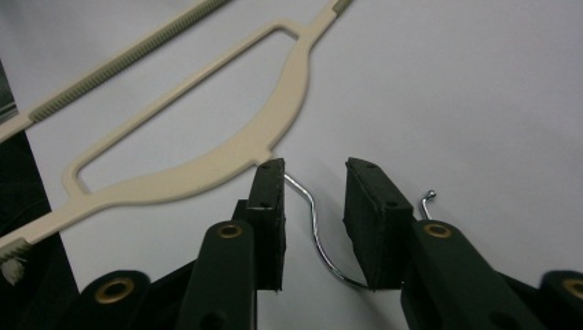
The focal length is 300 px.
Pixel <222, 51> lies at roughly 7.2 in from the camera.
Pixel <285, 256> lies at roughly 4.6 in from the camera.
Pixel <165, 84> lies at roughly 6.8 in from the camera.
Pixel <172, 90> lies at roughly 6.6 in from the camera.
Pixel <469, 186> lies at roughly 4.8 in from the camera.
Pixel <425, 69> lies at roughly 6.2 in from the camera.
